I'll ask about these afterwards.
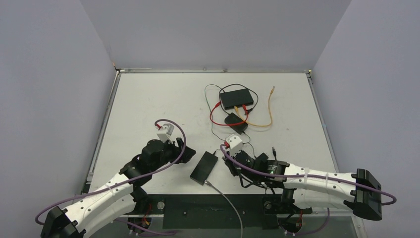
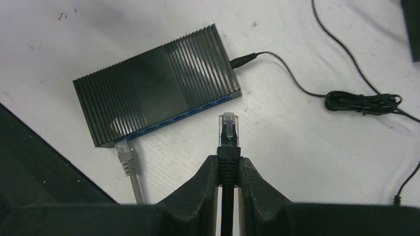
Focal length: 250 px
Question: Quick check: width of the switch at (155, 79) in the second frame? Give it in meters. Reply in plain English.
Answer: To fit around the switch at (155, 79) in the second frame, the fingers should spread 0.068 metres.

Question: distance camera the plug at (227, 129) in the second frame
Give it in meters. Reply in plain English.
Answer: From the lens, the plug at (227, 129) in the second frame is about 0.146 metres away.

